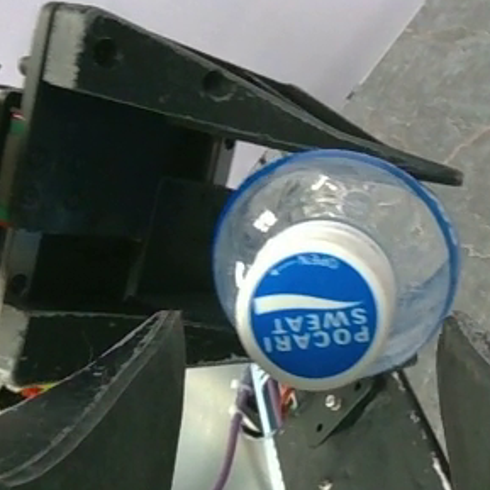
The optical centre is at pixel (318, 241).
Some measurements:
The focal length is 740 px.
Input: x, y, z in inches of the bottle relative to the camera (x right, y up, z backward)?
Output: (0.1, 0.0, -5.5)
